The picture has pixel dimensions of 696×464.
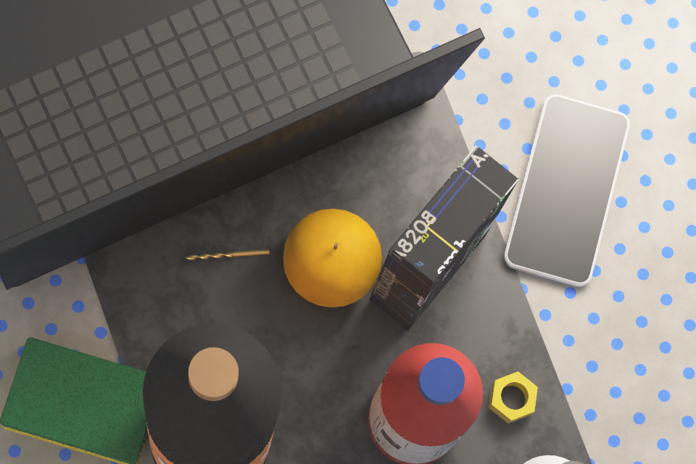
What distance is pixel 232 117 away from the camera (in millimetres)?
1630

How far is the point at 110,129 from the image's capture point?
1.622 metres

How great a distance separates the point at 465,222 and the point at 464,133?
214mm

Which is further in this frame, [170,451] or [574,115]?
[574,115]

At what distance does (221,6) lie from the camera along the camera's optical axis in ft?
5.410

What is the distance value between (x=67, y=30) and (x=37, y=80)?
4.6cm

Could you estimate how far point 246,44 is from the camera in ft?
5.392

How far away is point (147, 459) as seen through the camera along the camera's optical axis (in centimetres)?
158.2

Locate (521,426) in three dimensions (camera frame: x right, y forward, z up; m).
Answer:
(0.130, 1.605, -0.145)

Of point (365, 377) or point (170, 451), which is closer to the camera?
point (170, 451)

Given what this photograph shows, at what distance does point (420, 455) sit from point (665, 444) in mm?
201

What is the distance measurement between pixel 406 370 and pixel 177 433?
0.623ft

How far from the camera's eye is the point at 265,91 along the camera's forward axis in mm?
1636

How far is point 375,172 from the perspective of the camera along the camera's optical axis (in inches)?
64.62

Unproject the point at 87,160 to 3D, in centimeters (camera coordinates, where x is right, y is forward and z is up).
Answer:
(-19.6, 161.5, 5.4)

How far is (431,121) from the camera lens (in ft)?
5.425
